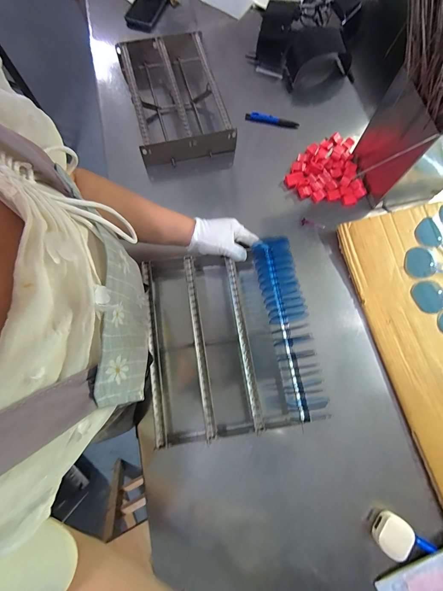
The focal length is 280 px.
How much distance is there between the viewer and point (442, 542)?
449 millimetres

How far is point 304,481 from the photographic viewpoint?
0.499m

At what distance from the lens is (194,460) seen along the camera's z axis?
566 millimetres

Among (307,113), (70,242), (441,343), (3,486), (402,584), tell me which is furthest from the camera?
(307,113)

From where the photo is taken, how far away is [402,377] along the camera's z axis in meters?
0.513

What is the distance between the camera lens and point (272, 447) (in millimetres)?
540

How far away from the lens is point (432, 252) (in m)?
0.574

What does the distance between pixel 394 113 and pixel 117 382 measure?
0.765 meters

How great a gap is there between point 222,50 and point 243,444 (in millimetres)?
974

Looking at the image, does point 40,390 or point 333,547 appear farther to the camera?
point 333,547

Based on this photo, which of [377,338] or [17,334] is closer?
[17,334]

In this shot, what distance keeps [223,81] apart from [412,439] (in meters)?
0.886

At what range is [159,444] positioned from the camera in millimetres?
417

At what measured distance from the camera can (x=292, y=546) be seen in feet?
1.506

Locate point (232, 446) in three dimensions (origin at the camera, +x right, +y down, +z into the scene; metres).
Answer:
(0.023, 0.307, 0.563)

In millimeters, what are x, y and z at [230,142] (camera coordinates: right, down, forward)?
(19, -336, 610)

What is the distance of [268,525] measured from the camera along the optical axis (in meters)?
0.486

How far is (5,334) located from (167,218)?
12.29 inches

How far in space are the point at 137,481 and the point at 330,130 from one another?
1217mm

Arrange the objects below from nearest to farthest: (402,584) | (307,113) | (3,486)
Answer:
(3,486), (402,584), (307,113)

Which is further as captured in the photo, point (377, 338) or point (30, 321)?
point (377, 338)

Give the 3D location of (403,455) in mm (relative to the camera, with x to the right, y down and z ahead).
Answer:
(319, 280, 485)

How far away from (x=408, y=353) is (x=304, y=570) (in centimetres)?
40.0
